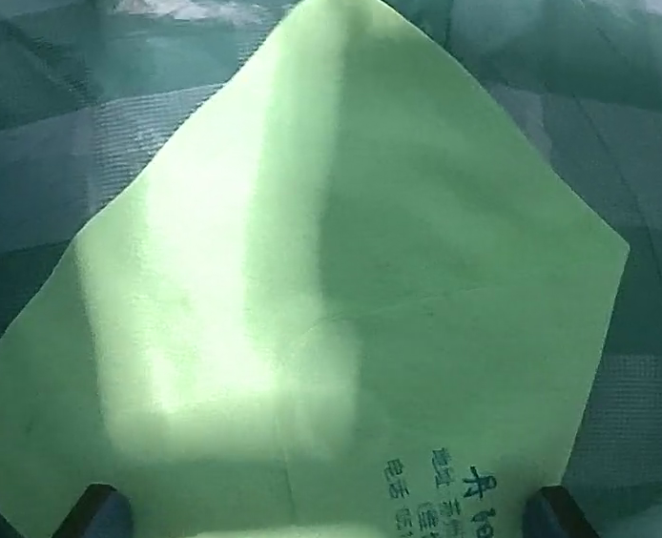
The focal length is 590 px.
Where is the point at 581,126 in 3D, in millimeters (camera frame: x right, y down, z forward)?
(57, -34, 123)

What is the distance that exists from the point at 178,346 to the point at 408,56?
0.08 m

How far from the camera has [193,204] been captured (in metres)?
0.12

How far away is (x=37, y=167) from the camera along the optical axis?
118 mm

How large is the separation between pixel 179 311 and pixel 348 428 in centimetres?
4.1

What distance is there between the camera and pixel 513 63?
0.406 ft

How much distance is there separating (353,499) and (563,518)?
4.1 cm

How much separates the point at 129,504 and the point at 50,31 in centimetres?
11.0

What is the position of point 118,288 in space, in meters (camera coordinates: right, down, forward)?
(-0.043, 0.003, 0.114)

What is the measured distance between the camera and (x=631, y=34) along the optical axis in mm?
127

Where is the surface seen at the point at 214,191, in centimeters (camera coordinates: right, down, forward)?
(-2.4, -1.6, 11.7)

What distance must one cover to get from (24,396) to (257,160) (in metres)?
0.07

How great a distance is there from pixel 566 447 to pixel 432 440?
0.03 meters

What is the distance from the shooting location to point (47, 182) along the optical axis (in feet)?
0.39

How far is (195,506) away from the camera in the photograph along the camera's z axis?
0.11 metres

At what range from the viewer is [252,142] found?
11.8 centimetres

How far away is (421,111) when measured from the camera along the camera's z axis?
11.9cm

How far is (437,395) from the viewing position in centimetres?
11.2
